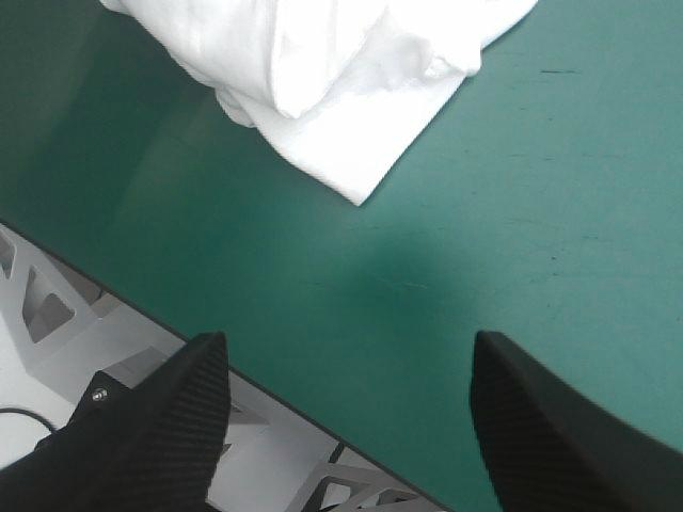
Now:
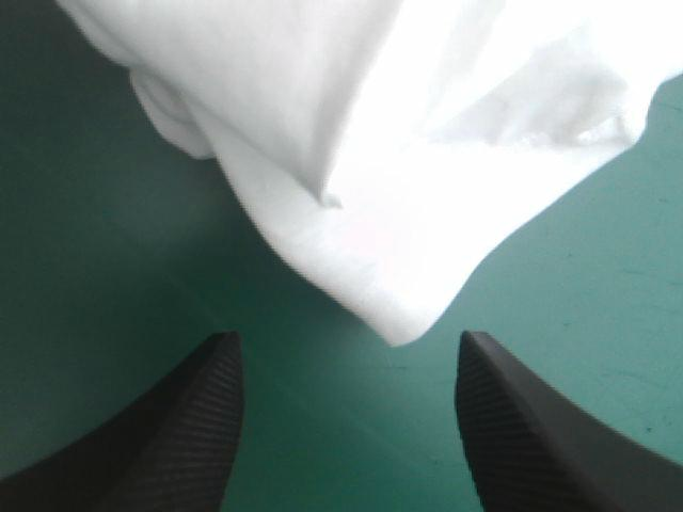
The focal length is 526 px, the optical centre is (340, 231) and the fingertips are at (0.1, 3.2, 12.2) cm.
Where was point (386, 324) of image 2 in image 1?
[349, 192]
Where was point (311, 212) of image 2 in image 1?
[291, 130]
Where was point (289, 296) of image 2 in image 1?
[301, 189]
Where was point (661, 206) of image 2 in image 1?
[521, 112]
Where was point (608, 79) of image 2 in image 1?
[419, 40]
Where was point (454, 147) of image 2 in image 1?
[369, 96]
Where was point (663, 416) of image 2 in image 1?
[562, 248]
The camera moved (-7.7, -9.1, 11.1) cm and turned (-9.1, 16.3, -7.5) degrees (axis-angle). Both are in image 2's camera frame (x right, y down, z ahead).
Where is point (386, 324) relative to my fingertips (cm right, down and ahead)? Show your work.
Same point in image 1: (349, 192)
Lens distortion: small
Without the rotation = (349, 192) rotated by (9.1, -16.3, 7.5) degrees = (205, 94)
Disparity in y = 94 - 324 = -230 px
Pixels from centre = 94 - 231 = -137 px
Depth = (focal length · move down - pixels from centre · move ahead) / disparity = (526 · (-9.1) - (-137) · 11.1) / (-230) = (-4786.6 - (-1520.7)) / (-230) = -3265.9 / (-230) = 14.2 cm
Right of the camera = (x - centre x) · depth / focal length = (386 - 340) · 14.2 / 526 = 1.2 cm
Down from the camera = (y - centre y) · depth / focal length = (324 - 231) · 14.2 / 526 = 2.5 cm
Offset = (right, down, depth) - fingertips = (1.2, 2.5, 14.2) - (0.1, 3.2, 12.2) = (1.1, -0.7, 2.0) cm
Is that point where the fingertips would close? no
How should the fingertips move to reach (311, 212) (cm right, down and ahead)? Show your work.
Same point in image 1: (291, 130)
Lens distortion: small
Without the rotation = (291, 130) rotated by (9.1, -16.3, 7.5) degrees = (147, 12)
Disparity in y = 12 - 212 = -200 px
Pixels from centre = 12 - 231 = -219 px
Depth = (focal length · move down - pixels from centre · move ahead) / disparity = (526 · (-9.1) - (-219) · 11.1) / (-200) = (-4786.6 - (-2430.9)) / (-200) = -2355.7 / (-200) = 11.8 cm
Right of the camera = (x - centre x) · depth / focal length = (311 - 340) · 11.8 / 526 = -0.7 cm
Down from the camera = (y - centre y) · depth / focal length = (212 - 231) · 11.8 / 526 = -0.4 cm
Offset = (right, down, depth) - fingertips = (-0.7, -0.4, 11.8) - (0.1, 3.2, 12.2) = (-0.8, -3.6, -0.4) cm
Is that point where the fingertips would close? no
